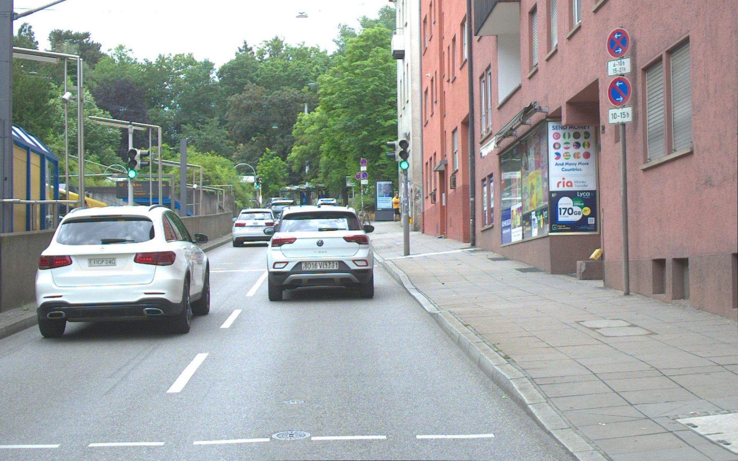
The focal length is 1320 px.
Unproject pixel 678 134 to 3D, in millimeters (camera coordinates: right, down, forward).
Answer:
(3906, -1136, 16499)

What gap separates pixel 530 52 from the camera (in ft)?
104

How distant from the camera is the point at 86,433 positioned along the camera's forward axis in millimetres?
9533

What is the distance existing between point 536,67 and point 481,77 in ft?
34.5

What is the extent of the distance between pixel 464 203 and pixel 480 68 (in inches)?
223

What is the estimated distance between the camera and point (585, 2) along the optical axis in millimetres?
22808

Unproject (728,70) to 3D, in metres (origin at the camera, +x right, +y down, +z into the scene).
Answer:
(3.96, -1.68, 14.40)

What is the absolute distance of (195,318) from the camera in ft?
53.5

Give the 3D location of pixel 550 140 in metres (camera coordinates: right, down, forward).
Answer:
(3.62, -1.67, 25.88)

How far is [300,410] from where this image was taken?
10.4 metres

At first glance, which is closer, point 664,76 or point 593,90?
point 664,76

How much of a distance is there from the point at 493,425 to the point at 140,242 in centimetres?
738

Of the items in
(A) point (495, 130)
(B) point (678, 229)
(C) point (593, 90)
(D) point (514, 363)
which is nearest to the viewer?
(D) point (514, 363)

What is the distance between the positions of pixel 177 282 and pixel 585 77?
9.80 m

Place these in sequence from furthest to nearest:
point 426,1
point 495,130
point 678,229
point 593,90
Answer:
point 426,1
point 495,130
point 593,90
point 678,229

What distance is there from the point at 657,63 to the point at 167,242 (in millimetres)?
6955

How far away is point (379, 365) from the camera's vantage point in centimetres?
1321

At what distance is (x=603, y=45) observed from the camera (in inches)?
825

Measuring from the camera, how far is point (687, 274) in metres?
16.3

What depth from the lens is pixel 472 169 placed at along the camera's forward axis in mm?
40430

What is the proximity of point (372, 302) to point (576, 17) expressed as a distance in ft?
20.9

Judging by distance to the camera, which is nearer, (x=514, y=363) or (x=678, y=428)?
(x=678, y=428)

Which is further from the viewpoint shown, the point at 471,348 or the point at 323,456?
the point at 471,348
